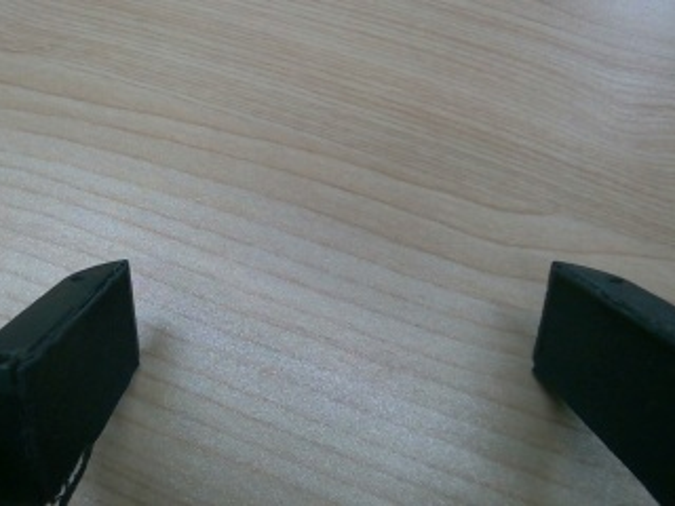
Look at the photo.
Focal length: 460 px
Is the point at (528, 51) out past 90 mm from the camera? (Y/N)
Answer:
Y
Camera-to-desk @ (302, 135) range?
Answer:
About 129 mm
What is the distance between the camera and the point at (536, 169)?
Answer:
About 130 mm
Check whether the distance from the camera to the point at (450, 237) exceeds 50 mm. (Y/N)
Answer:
Y
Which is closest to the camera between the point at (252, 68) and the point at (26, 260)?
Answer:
The point at (26, 260)
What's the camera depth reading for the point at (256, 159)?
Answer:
About 125 mm
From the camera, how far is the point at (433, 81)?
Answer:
About 143 mm
